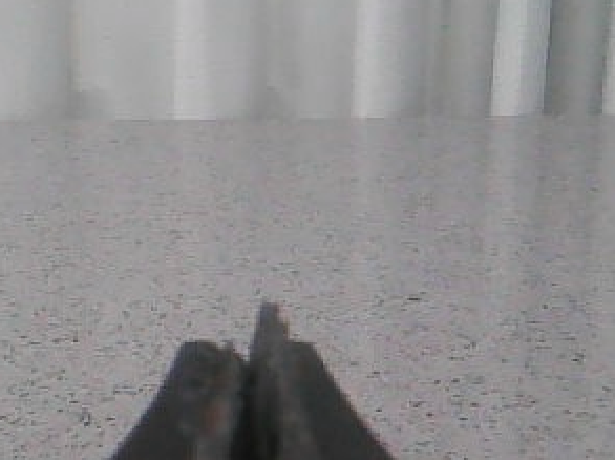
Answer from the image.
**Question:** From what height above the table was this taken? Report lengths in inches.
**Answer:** Around 6.7 inches

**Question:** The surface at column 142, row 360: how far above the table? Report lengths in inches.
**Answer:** Around 0.0 inches

